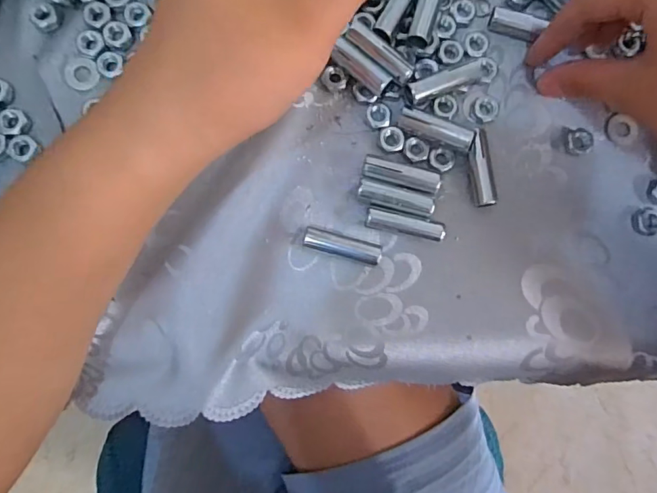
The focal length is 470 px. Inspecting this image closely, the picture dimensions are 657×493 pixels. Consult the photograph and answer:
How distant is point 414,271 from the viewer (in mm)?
238

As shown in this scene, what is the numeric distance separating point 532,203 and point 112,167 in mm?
197

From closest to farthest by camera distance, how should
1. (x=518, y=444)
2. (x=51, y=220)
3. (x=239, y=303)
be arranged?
1. (x=51, y=220)
2. (x=239, y=303)
3. (x=518, y=444)

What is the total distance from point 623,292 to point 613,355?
0.033 meters

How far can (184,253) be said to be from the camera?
235mm

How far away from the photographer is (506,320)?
0.779 ft

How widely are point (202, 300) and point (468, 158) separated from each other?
0.151 meters

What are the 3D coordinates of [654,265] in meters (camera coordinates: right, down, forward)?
(0.170, 0.010, 0.241)

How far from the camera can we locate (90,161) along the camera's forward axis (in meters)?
0.157

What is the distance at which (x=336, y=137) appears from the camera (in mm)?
244

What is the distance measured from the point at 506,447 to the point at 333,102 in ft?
3.250

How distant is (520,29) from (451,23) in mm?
38

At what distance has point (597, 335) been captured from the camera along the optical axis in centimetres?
23.8

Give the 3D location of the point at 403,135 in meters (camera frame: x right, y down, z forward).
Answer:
(0.039, -0.057, 0.240)

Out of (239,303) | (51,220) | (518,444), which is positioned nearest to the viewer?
(51,220)

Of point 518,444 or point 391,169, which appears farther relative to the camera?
point 518,444

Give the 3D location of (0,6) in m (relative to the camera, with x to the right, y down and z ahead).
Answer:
(-0.166, -0.121, 0.243)

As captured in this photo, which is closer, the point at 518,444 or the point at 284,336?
the point at 284,336

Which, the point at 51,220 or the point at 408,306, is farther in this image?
the point at 408,306

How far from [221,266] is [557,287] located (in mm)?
171

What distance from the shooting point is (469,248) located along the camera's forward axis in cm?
24.0

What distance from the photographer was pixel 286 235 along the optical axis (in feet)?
0.781

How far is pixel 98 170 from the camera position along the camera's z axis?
15.7 centimetres
